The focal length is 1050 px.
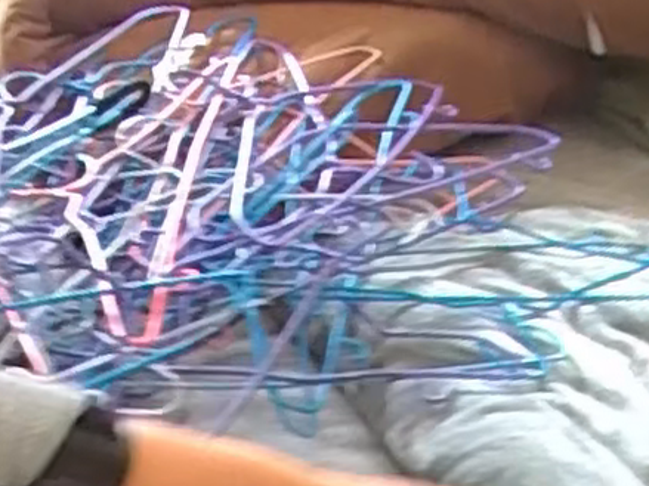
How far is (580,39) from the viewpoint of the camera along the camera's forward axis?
1173 mm

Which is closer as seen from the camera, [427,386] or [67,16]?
[427,386]

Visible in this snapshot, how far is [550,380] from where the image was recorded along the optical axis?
2.650 feet

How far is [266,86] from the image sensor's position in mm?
1072

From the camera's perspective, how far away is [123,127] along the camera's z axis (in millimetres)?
985

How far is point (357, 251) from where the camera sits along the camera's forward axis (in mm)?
891

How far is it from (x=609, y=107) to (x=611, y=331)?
42.4cm

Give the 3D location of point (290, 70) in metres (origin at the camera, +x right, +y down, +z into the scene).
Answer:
(-0.035, -0.181, 1.088)

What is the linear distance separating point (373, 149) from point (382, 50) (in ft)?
0.491

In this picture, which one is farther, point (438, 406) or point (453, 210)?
point (453, 210)

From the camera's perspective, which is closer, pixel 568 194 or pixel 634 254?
pixel 634 254

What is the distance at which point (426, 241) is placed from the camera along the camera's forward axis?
0.962 metres

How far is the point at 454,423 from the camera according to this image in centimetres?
76.8

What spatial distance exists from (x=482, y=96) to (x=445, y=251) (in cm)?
24.6

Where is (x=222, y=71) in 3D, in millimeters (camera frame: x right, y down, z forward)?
(-101, -170, 1034)

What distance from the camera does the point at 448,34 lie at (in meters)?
1.115

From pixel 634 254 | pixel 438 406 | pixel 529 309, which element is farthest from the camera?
pixel 634 254

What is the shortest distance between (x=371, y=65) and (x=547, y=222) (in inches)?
9.80

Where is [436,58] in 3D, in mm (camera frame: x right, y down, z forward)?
(119, -196, 1105)

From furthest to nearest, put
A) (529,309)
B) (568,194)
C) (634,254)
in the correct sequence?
(568,194) → (634,254) → (529,309)

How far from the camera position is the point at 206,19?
1165 mm

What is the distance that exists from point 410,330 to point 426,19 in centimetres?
43.6

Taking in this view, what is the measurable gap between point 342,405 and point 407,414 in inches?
3.74
